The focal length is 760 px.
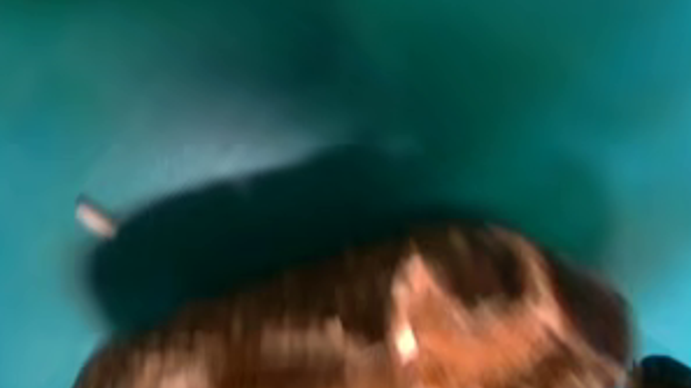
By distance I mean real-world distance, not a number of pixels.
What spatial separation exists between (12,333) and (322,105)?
0.187 ft

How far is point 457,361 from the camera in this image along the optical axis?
95 millimetres

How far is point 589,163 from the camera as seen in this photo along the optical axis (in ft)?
0.33

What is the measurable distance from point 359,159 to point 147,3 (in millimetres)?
33

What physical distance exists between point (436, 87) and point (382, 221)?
20 mm

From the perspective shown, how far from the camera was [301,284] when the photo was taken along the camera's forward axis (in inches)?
3.83

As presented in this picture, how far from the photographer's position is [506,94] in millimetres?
93

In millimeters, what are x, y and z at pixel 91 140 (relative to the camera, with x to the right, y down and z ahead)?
(-32, -7, 91)

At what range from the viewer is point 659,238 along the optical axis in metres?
0.11

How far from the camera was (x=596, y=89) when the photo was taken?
9.4 cm

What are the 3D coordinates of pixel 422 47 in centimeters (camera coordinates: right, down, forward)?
(0.9, -1.7, 8.9)

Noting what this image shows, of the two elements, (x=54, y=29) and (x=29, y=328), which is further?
(x=29, y=328)

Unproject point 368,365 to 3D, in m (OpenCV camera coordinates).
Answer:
(0.002, 0.019, 0.089)

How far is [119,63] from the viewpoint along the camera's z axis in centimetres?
8.6

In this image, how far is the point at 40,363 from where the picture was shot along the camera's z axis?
0.364ft

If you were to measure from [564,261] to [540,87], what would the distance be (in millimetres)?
24

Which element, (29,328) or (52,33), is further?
(29,328)

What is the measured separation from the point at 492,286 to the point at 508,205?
0.01m

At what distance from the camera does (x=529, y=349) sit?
3.75 inches
